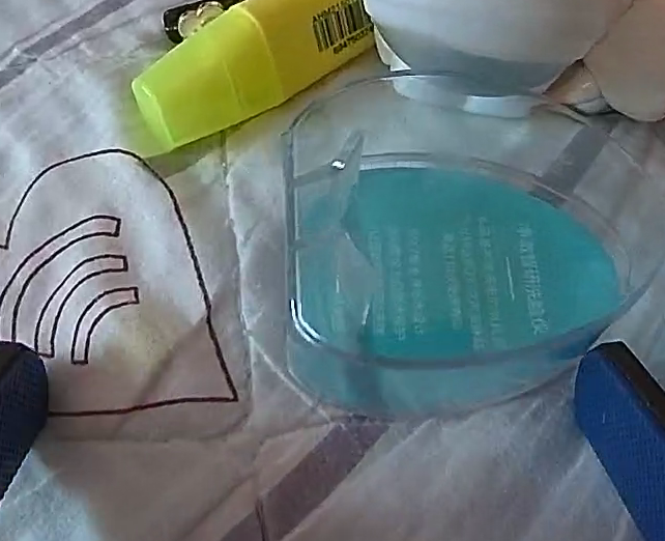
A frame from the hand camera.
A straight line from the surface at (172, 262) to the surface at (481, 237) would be 6.2 cm long.
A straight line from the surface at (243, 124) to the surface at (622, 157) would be 9.0 cm long.
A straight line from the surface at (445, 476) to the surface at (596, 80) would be 8.9 cm long.
